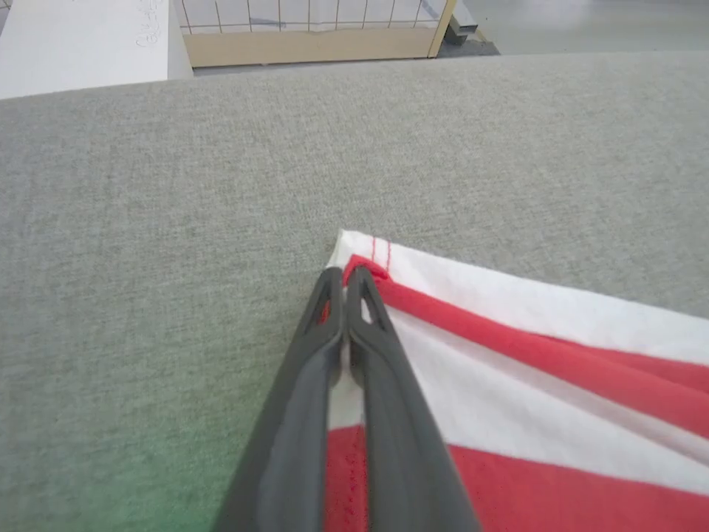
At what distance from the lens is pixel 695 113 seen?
0.537 feet

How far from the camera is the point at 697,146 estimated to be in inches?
6.01

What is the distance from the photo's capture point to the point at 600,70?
17.6cm

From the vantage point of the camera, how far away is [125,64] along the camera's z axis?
35.9cm

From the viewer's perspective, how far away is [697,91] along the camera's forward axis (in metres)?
0.173

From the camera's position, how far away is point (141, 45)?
0.372m

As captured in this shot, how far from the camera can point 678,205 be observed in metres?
0.135
